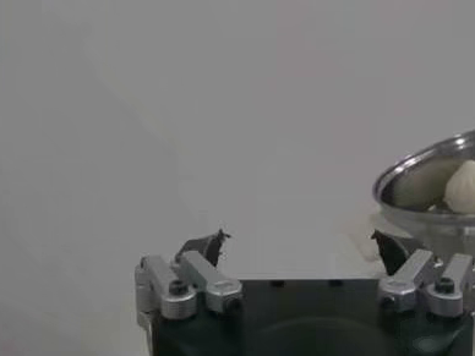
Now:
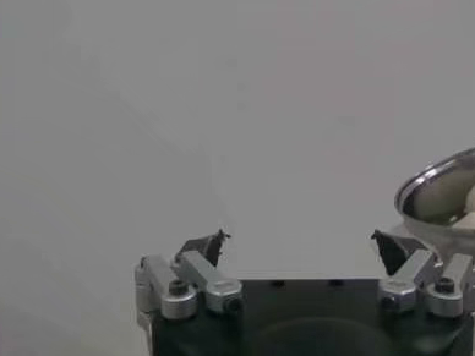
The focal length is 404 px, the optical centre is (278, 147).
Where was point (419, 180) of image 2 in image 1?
[398, 169]
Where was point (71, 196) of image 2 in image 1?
[49, 186]
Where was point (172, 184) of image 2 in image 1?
[153, 174]
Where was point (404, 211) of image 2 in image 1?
[382, 199]
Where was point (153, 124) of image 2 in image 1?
[134, 113]
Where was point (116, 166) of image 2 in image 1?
[96, 156]
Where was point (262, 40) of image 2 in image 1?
[245, 29]
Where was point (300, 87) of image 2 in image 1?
[283, 77]
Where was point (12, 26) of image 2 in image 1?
out of view
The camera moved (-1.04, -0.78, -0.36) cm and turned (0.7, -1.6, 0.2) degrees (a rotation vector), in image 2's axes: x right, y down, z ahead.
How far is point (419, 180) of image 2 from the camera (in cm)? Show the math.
Match in image 1: (398, 169)
Lens distortion: small
With the camera's turn undone = (398, 169) rotated by (-0.7, 1.6, -0.2) degrees = (411, 174)
Parallax in x = 411 - 419 = -8 px, too small to triangulate
Estimated depth ≈ 48.7 cm
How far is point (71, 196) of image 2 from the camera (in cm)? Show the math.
Match in image 1: (49, 186)
Lens distortion: small
With the camera's turn undone = (49, 186) rotated by (-0.7, 1.6, -0.2) degrees = (64, 191)
Parallax in x = 64 - 71 = -7 px, too small to triangulate
Estimated depth ≈ 63.3 cm
